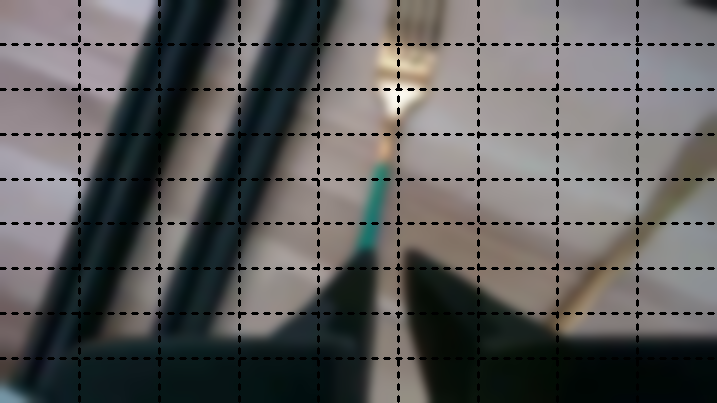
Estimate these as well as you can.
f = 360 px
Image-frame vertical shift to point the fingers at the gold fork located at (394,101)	up
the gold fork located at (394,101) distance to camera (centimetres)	17.7
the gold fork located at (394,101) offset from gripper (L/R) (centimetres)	0.6 right
